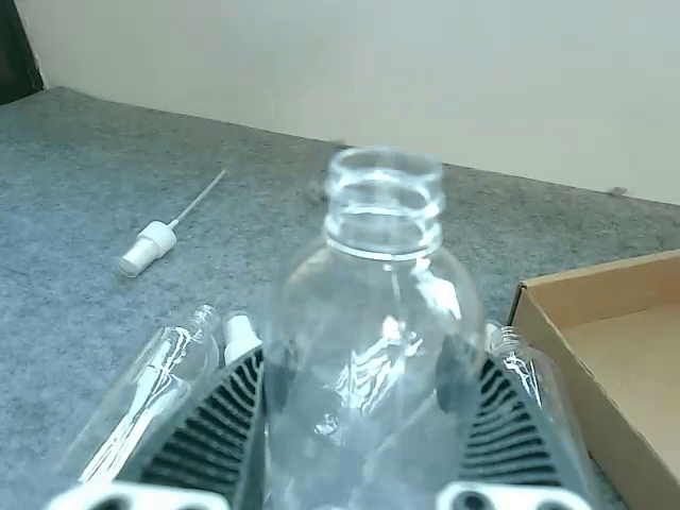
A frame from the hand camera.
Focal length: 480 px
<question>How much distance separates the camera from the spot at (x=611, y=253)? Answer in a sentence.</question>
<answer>The estimated depth of the spot at (x=611, y=253) from the camera is 351 millimeters.</answer>
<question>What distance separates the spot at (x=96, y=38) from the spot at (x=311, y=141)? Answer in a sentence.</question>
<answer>The spot at (x=96, y=38) and the spot at (x=311, y=141) are 321 millimeters apart.</answer>
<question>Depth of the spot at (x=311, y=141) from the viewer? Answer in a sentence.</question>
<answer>Along the camera's viewing axis, the spot at (x=311, y=141) is 516 millimeters out.</answer>
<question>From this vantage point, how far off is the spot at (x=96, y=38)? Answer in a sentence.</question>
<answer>The spot at (x=96, y=38) appears at a camera distance of 595 millimeters.</answer>
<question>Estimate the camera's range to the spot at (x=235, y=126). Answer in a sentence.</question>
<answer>Relative to the camera, the spot at (x=235, y=126) sits at a depth of 554 millimeters.</answer>
